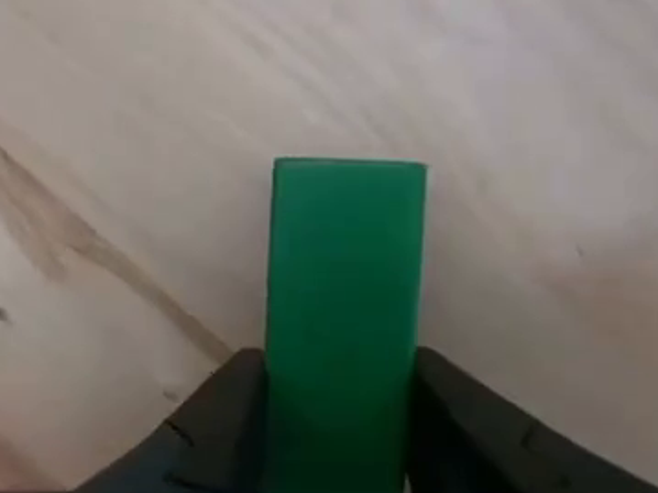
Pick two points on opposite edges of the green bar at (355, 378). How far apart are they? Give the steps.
Actual size: about 2.1 cm
Edges: (270, 374), (407, 381)
Size in pixels = sqrt((407 - 270)^2 + (381 - 374)^2) = 137 px
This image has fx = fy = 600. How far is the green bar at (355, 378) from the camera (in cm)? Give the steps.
Depth = focal length * actual size / size in pixels = 600 * 2.1 / 137 = 9.2 cm
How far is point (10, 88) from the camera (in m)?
0.114
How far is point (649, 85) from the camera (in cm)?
9.6
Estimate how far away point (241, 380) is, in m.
0.088
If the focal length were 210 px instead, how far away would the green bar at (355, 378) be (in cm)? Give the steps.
Depth = focal length * actual size / size in pixels = 210 * 2.1 / 137 = 3.2 cm
